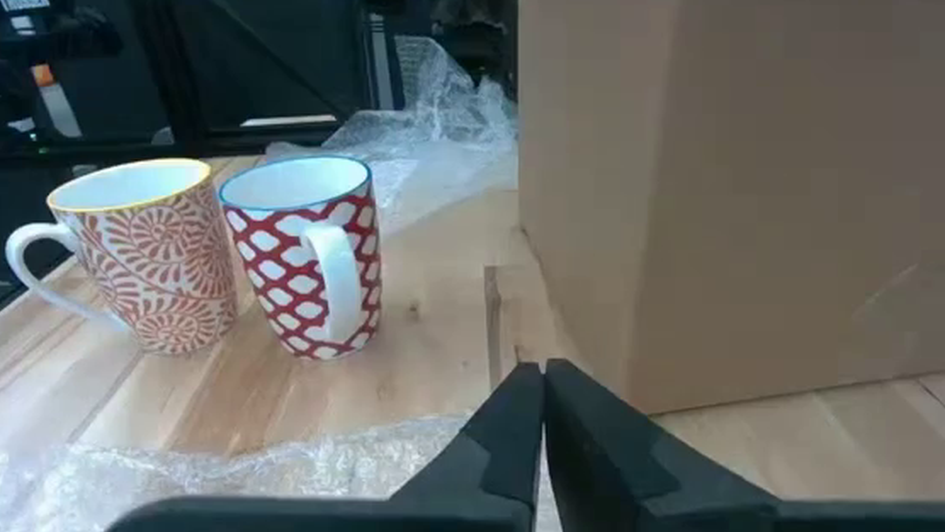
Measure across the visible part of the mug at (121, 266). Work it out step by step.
Physical size: about 11.0 cm
Opposite edges: (98, 172), (141, 345)
Size in pixels = sqrt((141 - 98)^2 + (345 - 172)^2) = 178 px
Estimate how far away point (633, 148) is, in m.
0.212
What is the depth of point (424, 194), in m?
0.561
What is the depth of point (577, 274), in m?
0.317
